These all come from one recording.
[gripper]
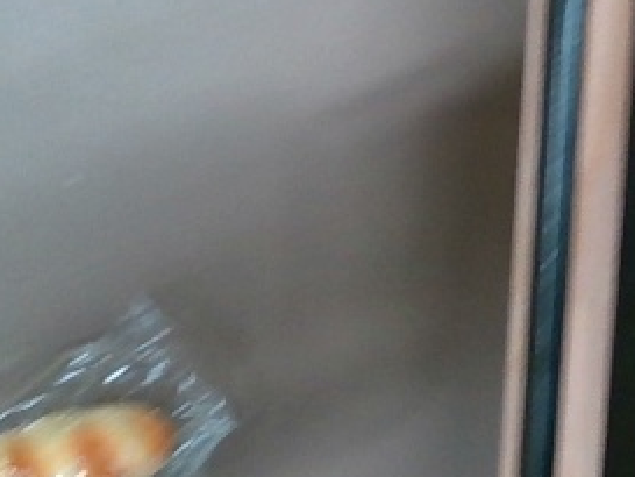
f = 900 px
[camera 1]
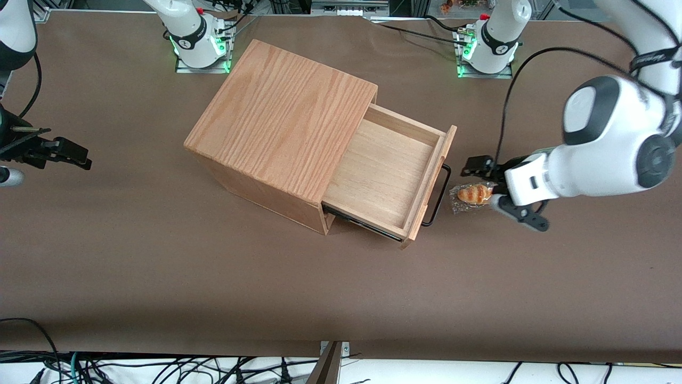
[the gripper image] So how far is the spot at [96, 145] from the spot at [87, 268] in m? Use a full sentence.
A straight line from the spot at [96, 145] to the spot at [87, 268] would be 0.054 metres long.
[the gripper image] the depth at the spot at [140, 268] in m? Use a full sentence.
Judging by eye, the spot at [140, 268] is 0.416 metres from the camera.
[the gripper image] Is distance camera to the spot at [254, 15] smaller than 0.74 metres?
Yes
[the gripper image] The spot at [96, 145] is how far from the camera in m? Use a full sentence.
The depth of the spot at [96, 145] is 0.404 metres.
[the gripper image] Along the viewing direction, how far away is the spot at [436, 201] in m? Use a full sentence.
Measured from the camera, the spot at [436, 201] is 0.447 metres away.
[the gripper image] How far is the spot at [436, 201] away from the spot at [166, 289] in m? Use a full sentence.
distance from the spot at [436, 201] to the spot at [166, 289] is roughly 0.136 metres
